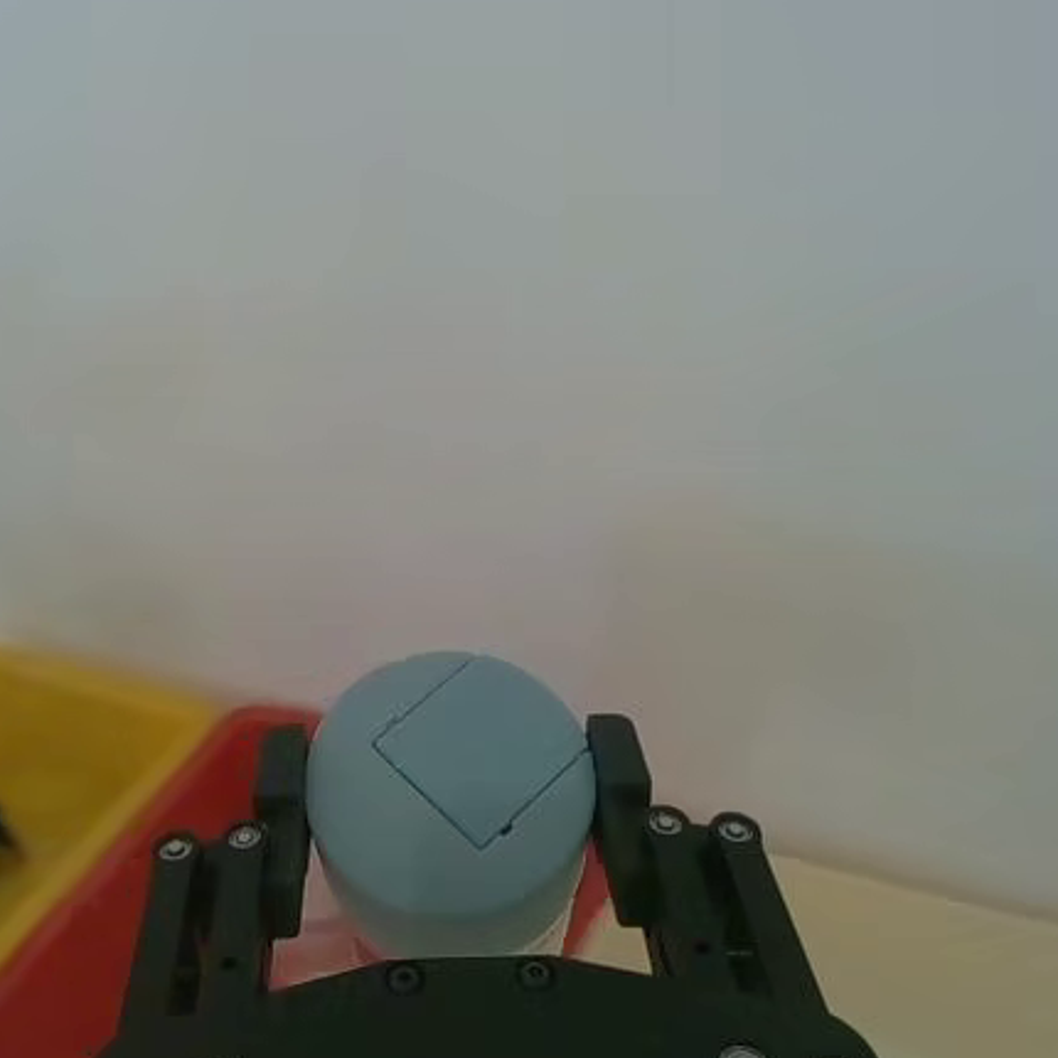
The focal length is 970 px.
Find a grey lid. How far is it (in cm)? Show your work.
Position in the image: (449, 793)
Edges: (308, 804), (594, 804)
Size in the image = 594 - 308 = 286 px
True size ~ 4.6 cm
Depth = focal length * true size / size in the image = 970 * 4.6 / 286 = 15.6 cm
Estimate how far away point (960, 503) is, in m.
0.245
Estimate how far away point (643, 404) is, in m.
0.270
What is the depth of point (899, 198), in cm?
21.9
